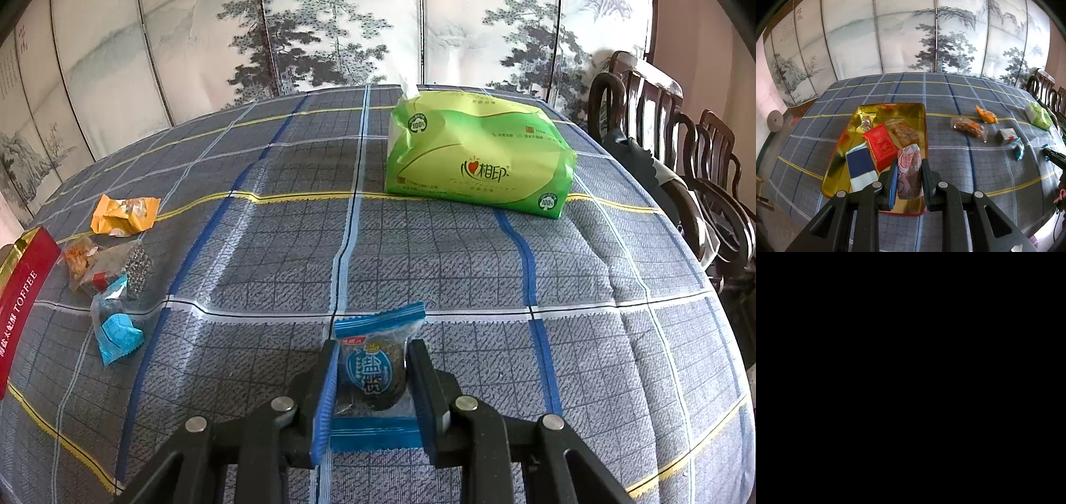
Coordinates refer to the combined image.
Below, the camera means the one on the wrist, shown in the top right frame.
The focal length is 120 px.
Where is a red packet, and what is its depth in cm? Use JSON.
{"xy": [880, 144], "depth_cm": 24.2}
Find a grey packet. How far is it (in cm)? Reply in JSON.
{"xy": [1006, 135], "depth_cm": 22.9}
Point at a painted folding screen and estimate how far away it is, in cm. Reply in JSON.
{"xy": [930, 38], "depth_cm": 73.5}
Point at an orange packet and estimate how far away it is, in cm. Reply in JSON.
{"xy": [986, 115], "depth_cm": 26.8}
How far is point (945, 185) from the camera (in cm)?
7.2
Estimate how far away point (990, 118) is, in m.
0.261
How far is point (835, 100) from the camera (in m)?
0.430
